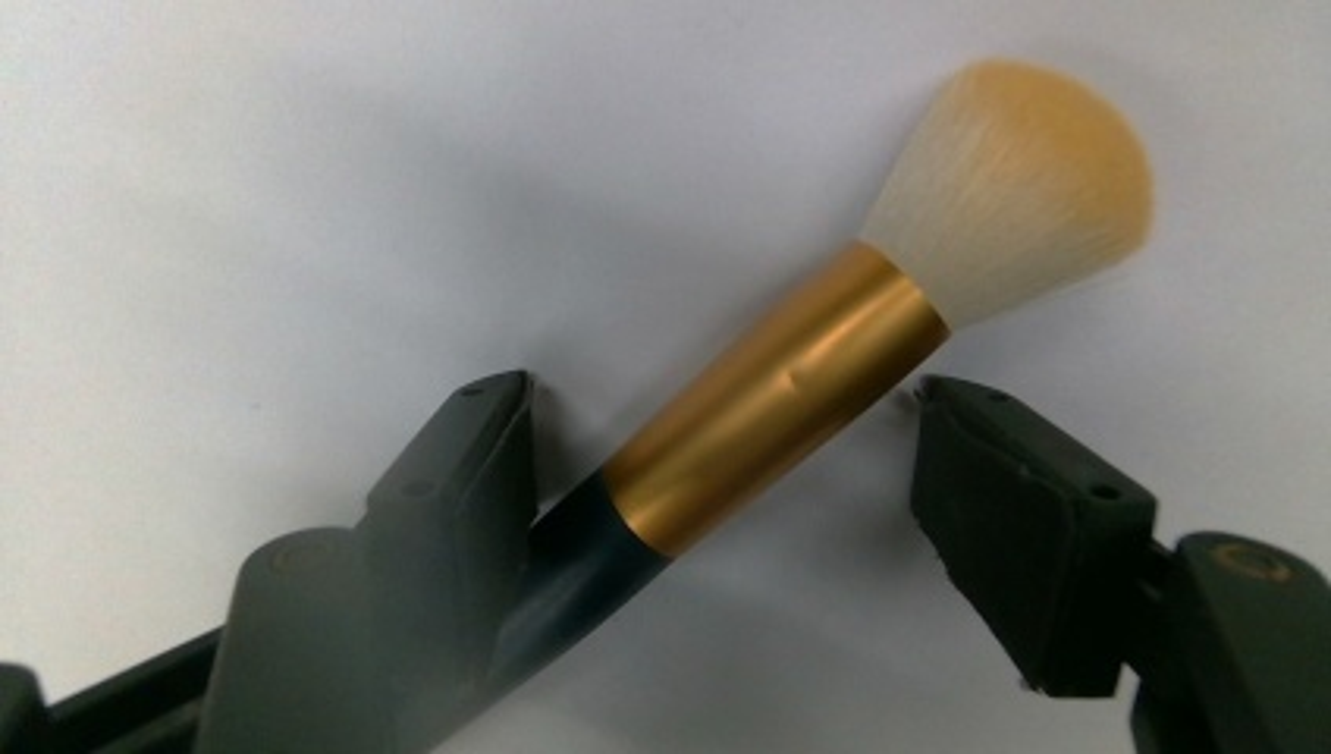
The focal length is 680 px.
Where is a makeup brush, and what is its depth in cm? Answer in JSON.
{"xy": [927, 268], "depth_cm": 7.2}
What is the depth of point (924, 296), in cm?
7.0
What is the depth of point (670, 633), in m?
0.110
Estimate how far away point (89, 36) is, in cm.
9.2
